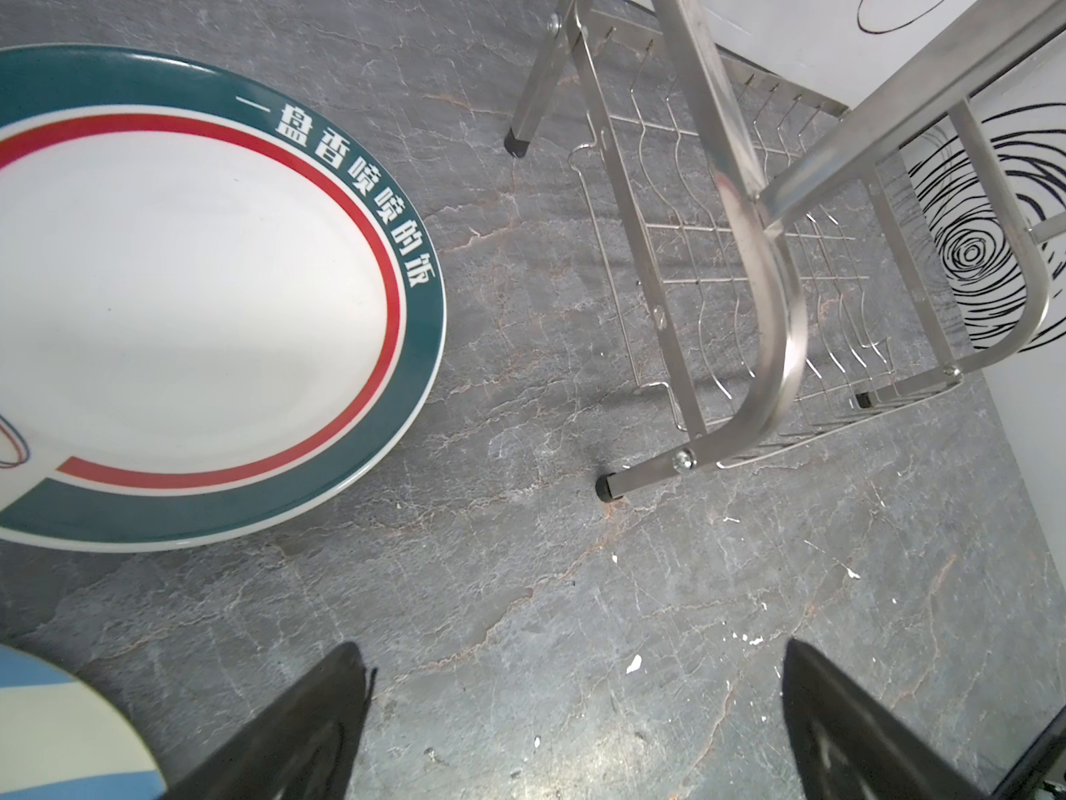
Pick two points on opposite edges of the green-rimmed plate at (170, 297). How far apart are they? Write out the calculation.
Physical size ≈ 20.1 cm
Opposite edges: (194, 63), (194, 545)
Apparent size = 545 − 63 = 482 px
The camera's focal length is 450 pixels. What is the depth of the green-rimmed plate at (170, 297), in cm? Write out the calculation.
Depth = focal length × physical size / apparent size = 450 × 20.1 / 482 = 18.8 cm
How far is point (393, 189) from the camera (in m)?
0.232
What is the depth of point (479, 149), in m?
0.297
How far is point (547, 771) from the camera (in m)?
0.216
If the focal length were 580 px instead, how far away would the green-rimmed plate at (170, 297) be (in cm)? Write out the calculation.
Depth = focal length × physical size / apparent size = 580 × 20.1 / 482 = 24.2 cm
